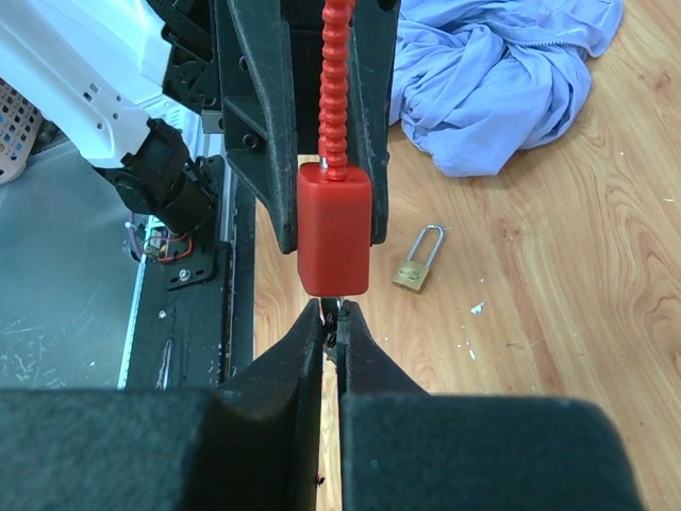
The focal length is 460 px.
Query: which is nearer, the surface at (644, 128) or the surface at (279, 413)
Result: the surface at (279, 413)
Query: Compare the depth of the surface at (594, 212) and the surface at (281, 43). Which is farther?
Result: the surface at (594, 212)
Query: Which is farther away in this picture, the surface at (22, 251) or the surface at (45, 424)?
Result: the surface at (22, 251)
Query: What is the depth value of the surface at (571, 384)?
Result: 0.347m
